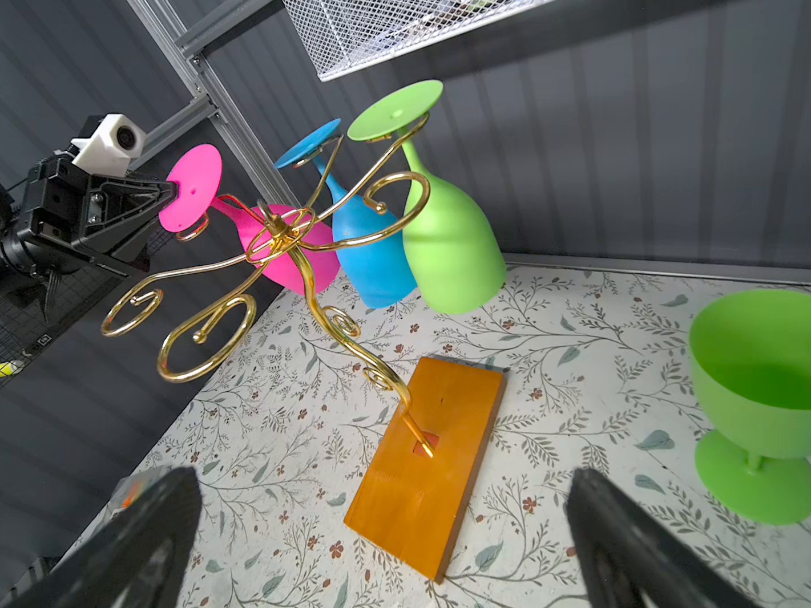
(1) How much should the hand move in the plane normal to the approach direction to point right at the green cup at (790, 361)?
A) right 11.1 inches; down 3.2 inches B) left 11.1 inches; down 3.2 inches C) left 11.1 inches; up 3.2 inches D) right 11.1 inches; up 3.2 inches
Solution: A
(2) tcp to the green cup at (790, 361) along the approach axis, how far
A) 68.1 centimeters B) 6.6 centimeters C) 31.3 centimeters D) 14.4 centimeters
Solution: D
